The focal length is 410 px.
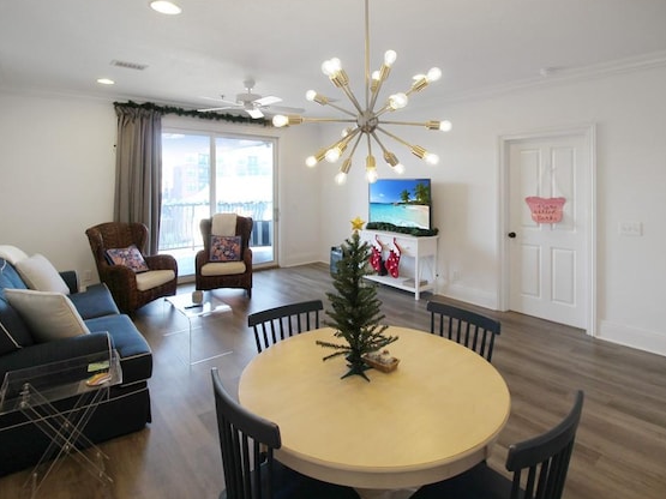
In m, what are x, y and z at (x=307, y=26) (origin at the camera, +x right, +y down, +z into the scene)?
(-0.18, -1.64, 2.97)

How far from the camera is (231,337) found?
4.07 m

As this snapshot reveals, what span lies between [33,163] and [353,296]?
16.8 ft

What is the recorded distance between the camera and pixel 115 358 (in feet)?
7.33

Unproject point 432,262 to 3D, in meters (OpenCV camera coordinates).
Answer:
(1.40, 0.18, 5.67)

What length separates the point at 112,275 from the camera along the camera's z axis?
179 inches

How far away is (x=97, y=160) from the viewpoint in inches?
212

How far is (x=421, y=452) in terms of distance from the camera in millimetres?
1229

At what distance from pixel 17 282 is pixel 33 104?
299 centimetres

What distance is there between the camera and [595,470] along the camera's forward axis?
84.4 inches

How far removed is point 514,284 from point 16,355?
15.4ft

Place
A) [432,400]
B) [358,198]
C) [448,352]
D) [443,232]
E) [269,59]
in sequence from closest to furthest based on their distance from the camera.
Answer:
[432,400] → [448,352] → [269,59] → [443,232] → [358,198]

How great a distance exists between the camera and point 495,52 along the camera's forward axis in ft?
11.4

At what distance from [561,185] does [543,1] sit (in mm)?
2243

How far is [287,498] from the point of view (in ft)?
4.59

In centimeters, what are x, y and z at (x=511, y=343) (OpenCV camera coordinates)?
(172, 90, 387)

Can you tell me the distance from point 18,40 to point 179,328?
9.50 ft

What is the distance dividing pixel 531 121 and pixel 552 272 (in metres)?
1.69

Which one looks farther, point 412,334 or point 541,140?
point 541,140

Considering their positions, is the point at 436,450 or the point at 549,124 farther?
the point at 549,124

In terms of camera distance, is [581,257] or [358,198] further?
[358,198]

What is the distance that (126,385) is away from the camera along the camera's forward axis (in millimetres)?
2462

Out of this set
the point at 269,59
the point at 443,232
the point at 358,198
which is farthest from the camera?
the point at 358,198
